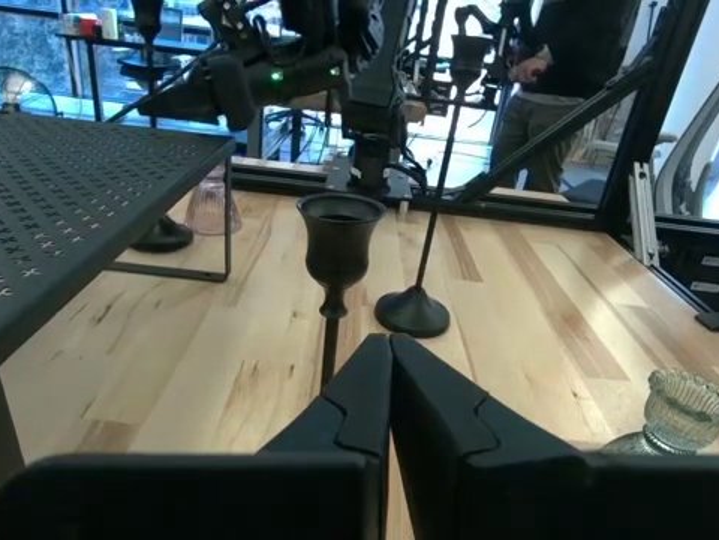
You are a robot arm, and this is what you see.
i need the depth for pixel (14, 215)

0.228 meters

Estimate the camera's range to pixel (641, 404).

0.382 meters

Work out which of pixel (635, 329) and pixel (60, 374) is closer to the camera.

pixel (60, 374)

Work out how far pixel (641, 404) is from pixel (14, 215).

0.438 meters

How far from the camera would you say pixel (523, 342) is?

0.441 meters

How much is the distance from pixel (89, 380) to pixel (122, 258)?

0.197 meters

How far is pixel (122, 258) from where the picture was taken?

0.494 meters

Find the distance between pixel (60, 374) and pixel (523, 342).

0.373 meters

